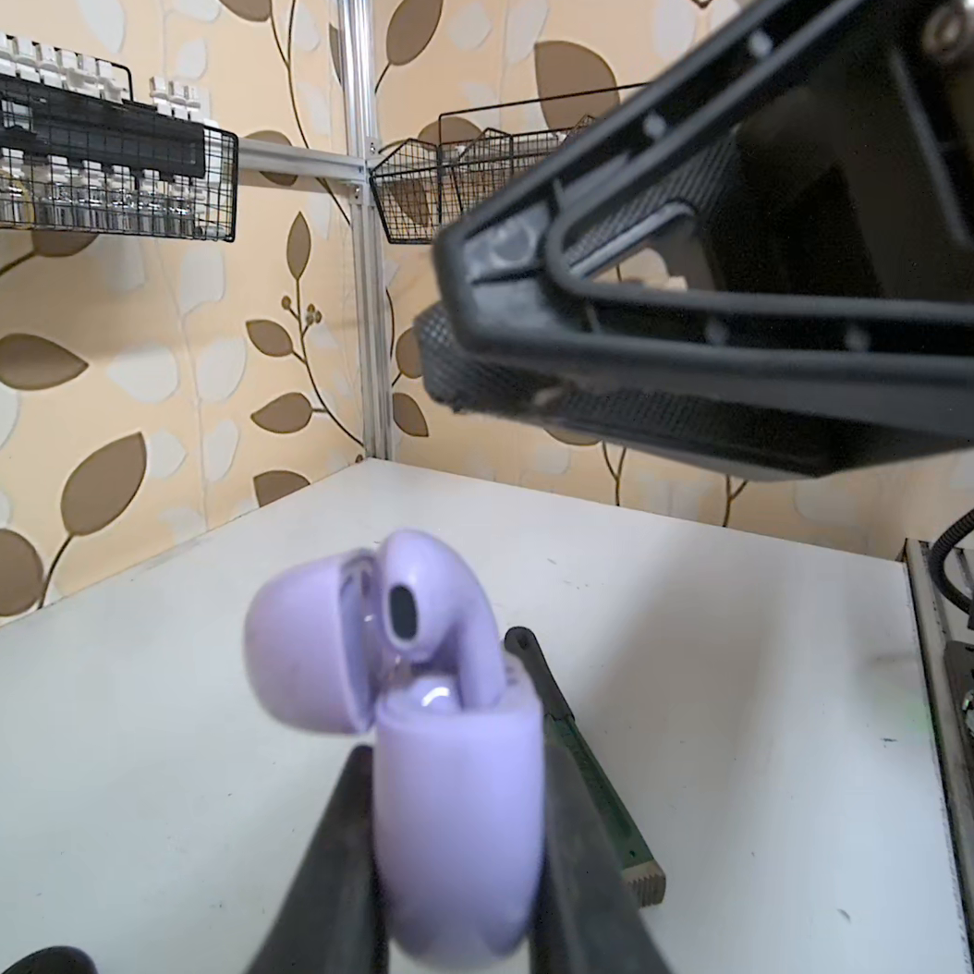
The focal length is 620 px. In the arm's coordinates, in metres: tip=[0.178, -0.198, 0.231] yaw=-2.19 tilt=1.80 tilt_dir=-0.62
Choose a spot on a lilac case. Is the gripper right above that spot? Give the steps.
Lilac case: at (455, 833)
Where the gripper would land: (455, 787)
Error right in the picture ≈ 0.001 m
Error up in the picture ≈ -0.027 m
Picture right, in the arm's axes = (cos(yaw), sin(yaw)) = (cos(-2.19), sin(-2.19)) = (-0.580, -0.814)
Picture up, in the arm's axes = (-sin(yaw), cos(yaw)) = (0.814, -0.580)
Move = error right × picture right + error up × picture up = 0.001 × (-0.580, -0.814) + (-0.027) × (0.814, -0.580) = (-0.023, 0.015) m
Target = tip + move = (0.178, -0.198) + (-0.023, 0.015) = (0.155, -0.183) m
Distance to move = √((-0.023)² + 0.015²) = 0.027 m
Lined up (within 0.02 m)? 0.027 ≥ 0.02, so no
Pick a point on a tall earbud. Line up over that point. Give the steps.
Tall earbud: at (418, 607)
Where the gripper would land: (455, 787)
Error right in the picture ≈ -0.004 m
Error up in the picture ≈ -0.012 m (measured parallel to the ground, though from here the point appears above the landing spot)
Picture right, in the arm's axes = (cos(yaw), sin(yaw)) = (cos(-2.19), sin(-2.19)) = (-0.580, -0.814)
Picture up, in the arm's axes = (-sin(yaw), cos(yaw)) = (0.814, -0.580)
Move = error right × picture right + error up × picture up = -0.004 × (-0.580, -0.814) + (-0.012) × (0.814, -0.580) = (-0.007, 0.010) m
Target = tip + move = (0.178, -0.198) + (-0.007, 0.010) = (0.171, -0.188) m
Distance to move = √((-0.007)² + 0.010²) = 0.012 m
Lined up before the move (within 0.02 m)? 0.012 < 0.02, so yes
